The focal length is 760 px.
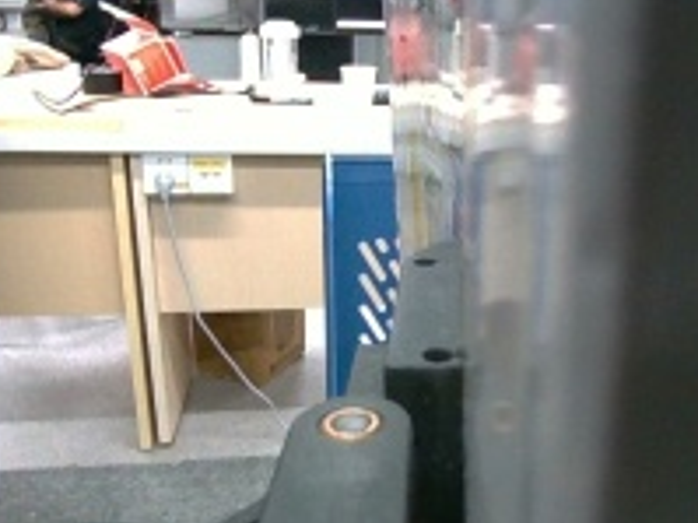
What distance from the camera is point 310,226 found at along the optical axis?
1.630 m

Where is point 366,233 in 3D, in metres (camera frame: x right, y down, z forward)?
(0.012, -0.016, 0.437)

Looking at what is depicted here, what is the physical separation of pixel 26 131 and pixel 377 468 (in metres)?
1.600

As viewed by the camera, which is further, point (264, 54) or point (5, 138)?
point (264, 54)

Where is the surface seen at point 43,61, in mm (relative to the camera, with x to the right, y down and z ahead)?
(-684, -458, 1856)

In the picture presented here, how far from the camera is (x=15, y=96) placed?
162.2 cm

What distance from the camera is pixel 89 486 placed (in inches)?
66.83

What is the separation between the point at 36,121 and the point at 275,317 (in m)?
0.769

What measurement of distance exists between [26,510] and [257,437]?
0.483 m

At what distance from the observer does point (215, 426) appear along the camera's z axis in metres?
1.890

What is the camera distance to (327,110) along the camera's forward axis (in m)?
1.672

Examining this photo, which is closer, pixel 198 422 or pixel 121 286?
pixel 121 286

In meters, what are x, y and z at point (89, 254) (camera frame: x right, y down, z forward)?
(-0.518, -0.015, 1.651)

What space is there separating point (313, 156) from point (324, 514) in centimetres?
152.7

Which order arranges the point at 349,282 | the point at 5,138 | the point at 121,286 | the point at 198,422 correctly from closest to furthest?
the point at 349,282
the point at 5,138
the point at 121,286
the point at 198,422

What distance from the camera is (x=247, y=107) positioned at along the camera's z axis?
1712 millimetres

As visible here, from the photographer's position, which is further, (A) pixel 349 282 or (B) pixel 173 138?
(B) pixel 173 138

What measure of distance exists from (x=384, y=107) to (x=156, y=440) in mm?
911

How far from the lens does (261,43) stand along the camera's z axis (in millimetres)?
1815

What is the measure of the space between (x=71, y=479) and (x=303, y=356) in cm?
69.9

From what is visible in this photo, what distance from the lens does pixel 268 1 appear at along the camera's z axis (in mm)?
4158

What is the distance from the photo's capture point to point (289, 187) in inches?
62.94

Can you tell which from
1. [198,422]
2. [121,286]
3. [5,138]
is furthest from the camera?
[198,422]
